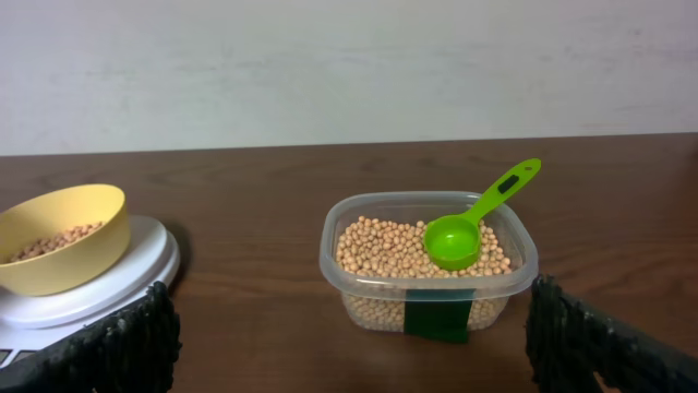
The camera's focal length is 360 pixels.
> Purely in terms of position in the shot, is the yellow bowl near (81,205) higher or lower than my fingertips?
higher
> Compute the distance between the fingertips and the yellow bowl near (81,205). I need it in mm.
369 mm
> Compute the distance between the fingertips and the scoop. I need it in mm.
215 mm
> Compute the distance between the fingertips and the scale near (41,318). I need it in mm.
304 mm
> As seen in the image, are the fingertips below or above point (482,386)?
above
